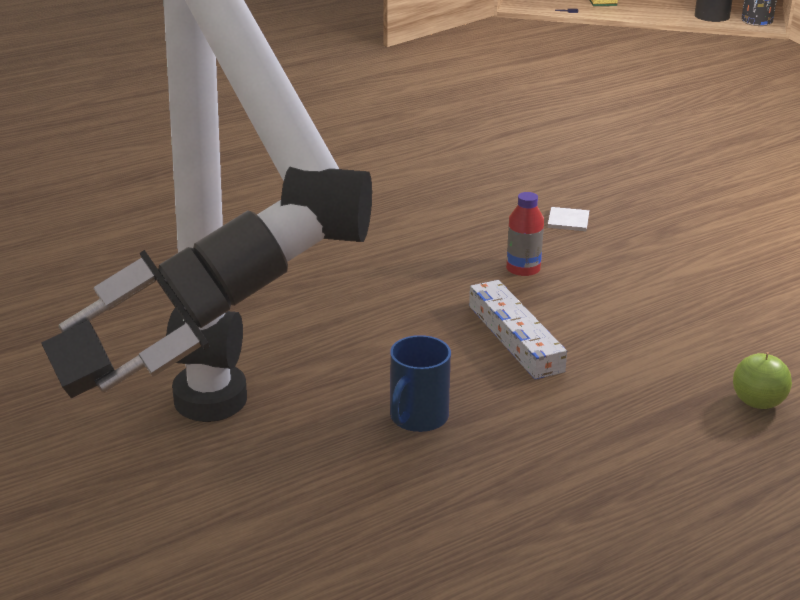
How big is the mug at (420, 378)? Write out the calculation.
True span ≈ 12.2 cm
Opposite edges: (420, 335), (420, 431)
Span in pixels = 431 - 335 = 96 px
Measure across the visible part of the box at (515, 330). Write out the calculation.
True span ≈ 5.7 cm
Opposite edges: (503, 342), (532, 315)
Span in pixels = sqrt((532 - 503)^2 + (342 - 315)^2) = 40 px
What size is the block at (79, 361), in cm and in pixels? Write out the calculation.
True span ≈ 6.0 cm
Opposite edges: (65, 331), (92, 387)
Span in pixels = sqrt((92 - 65)^2 + (387 - 331)^2) = 62 px
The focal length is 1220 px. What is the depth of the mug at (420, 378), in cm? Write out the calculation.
Depth = focal length * true span / span in pixels = 1220 * 12.2 / 96 = 155.0 cm
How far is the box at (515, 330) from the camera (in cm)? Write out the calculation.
Depth = focal length * true span / span in pixels = 1220 * 5.7 / 40 = 173.8 cm
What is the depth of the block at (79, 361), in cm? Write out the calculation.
Depth = focal length * true span / span in pixels = 1220 * 6.0 / 62 = 118.1 cm
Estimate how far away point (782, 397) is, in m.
1.559
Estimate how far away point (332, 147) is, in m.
2.298
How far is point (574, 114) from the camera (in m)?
2.444
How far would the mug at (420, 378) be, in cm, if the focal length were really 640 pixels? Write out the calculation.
Depth = focal length * true span / span in pixels = 640 * 12.2 / 96 = 81.3 cm
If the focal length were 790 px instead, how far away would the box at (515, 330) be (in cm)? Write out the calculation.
Depth = focal length * true span / span in pixels = 790 * 5.7 / 40 = 112.6 cm
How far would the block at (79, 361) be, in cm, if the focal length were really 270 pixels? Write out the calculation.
Depth = focal length * true span / span in pixels = 270 * 6.0 / 62 = 26.1 cm
